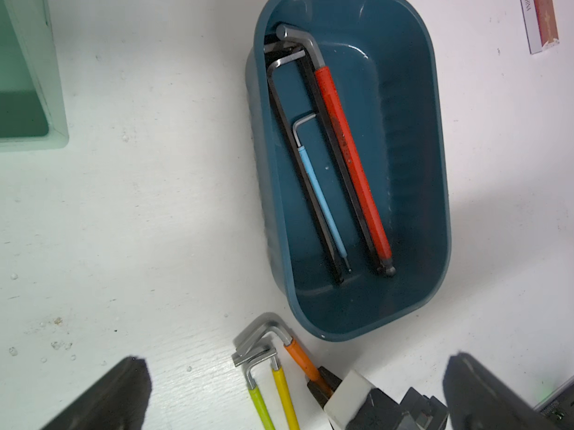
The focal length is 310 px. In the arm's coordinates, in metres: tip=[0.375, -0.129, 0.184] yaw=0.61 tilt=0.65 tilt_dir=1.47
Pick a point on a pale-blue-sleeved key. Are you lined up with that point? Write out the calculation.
Pale-blue-sleeved key: pixel (319, 193)
Spot straight below the gripper: (201, 260)
Gap right in the image ≈ 0.104 m
Gap up in the image ≈ 0.052 m
Image right, in the arm's axes = (cos(yaw), sin(yaw)) = (cos(0.61), sin(0.61)) = (0.820, 0.573)
Image up, in the arm's axes = (-sin(yaw), cos(yaw)) = (-0.573, 0.820)
Move = gap right × image right + gap up × image up = 0.104 × (0.820, 0.573) + 0.052 × (-0.573, 0.820) = (0.055, 0.102) m
New position = tip + move = (0.375, -0.129) + (0.055, 0.102) = (0.430, -0.027) m
Distance to move = √(0.055² + 0.102²) = 0.116 m
Lined up (within 0.02 m)? 0.116 ≥ 0.02, so no
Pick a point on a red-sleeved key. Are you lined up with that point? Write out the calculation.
Red-sleeved key: pixel (351, 159)
Spot straight below the gripper: (201, 260)
Gap right in the image ≈ 0.132 m
Gap up in the image ≈ 0.081 m
Image right, in the arm's axes = (cos(yaw), sin(yaw)) = (cos(0.61), sin(0.61)) = (0.820, 0.573)
Image up, in the arm's axes = (-sin(yaw), cos(yaw)) = (-0.573, 0.820)
Move = gap right × image right + gap up × image up = 0.132 × (0.820, 0.573) + 0.081 × (-0.573, 0.820) = (0.062, 0.142) m
New position = tip + move = (0.375, -0.129) + (0.062, 0.142) = (0.437, 0.013) m
Distance to move = √(0.062² + 0.142²) = 0.155 m
Lined up (within 0.02 m)? 0.155 ≥ 0.02, so no
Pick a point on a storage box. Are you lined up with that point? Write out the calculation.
Storage box: pixel (433, 134)
Spot straight below the gripper: (201, 260)
Gap right in the image ≈ 0.195 m
Gap up in the image ≈ 0.101 m
Image right, in the arm's axes = (cos(yaw), sin(yaw)) = (cos(0.61), sin(0.61)) = (0.820, 0.573)
Image up, in the arm's axes = (-sin(yaw), cos(yaw)) = (-0.573, 0.820)
Move = gap right × image right + gap up × image up = 0.195 × (0.820, 0.573) + 0.101 × (-0.573, 0.820) = (0.102, 0.195) m
New position = tip + move = (0.375, -0.129) + (0.102, 0.195) = (0.477, 0.066) m
Distance to move = √(0.102² + 0.195²) = 0.220 m
Lined up (within 0.02 m)? 0.220 ≥ 0.02, so no
